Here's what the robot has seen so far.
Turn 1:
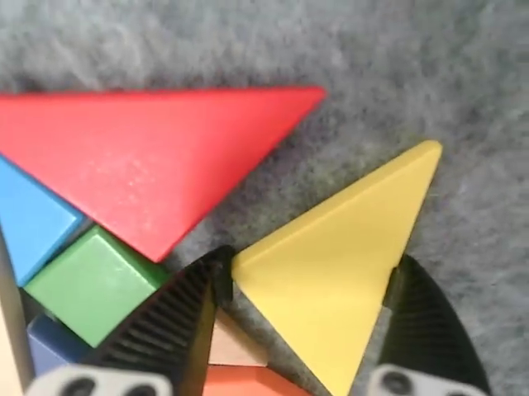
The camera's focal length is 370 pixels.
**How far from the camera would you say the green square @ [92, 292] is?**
11.5 centimetres

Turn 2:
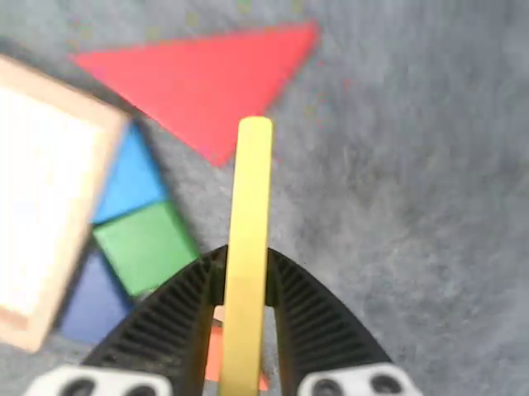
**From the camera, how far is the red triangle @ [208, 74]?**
15.0 centimetres

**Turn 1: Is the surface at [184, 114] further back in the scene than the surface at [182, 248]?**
No

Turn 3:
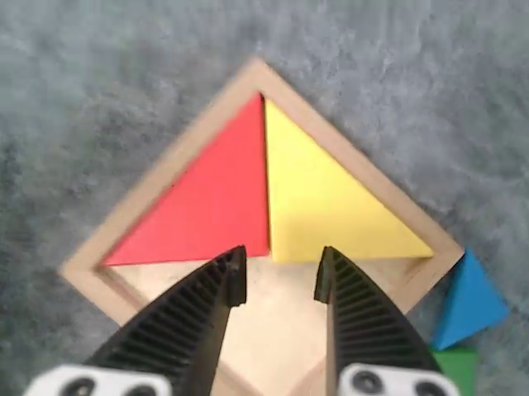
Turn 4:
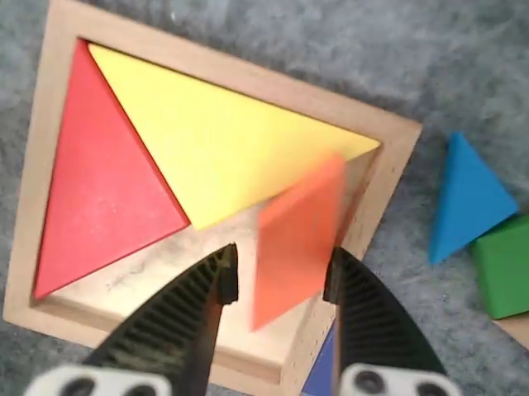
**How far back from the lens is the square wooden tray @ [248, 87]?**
12.0 centimetres

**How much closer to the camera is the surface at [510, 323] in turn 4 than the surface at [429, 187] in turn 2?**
3.1 centimetres

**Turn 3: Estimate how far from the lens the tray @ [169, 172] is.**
15.7 centimetres

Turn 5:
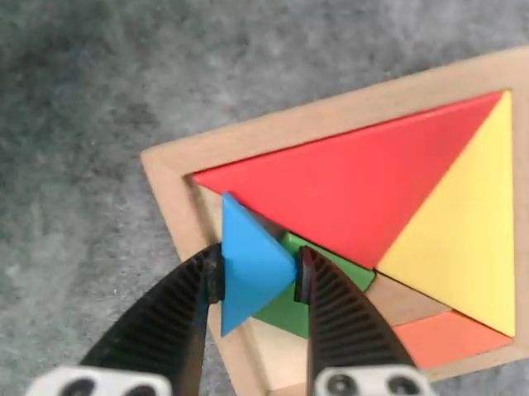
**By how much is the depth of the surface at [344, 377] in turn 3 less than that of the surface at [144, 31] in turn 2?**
8.0 centimetres

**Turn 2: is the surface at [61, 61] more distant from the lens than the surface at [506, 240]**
No

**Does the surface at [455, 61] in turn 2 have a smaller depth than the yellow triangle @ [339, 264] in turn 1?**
No

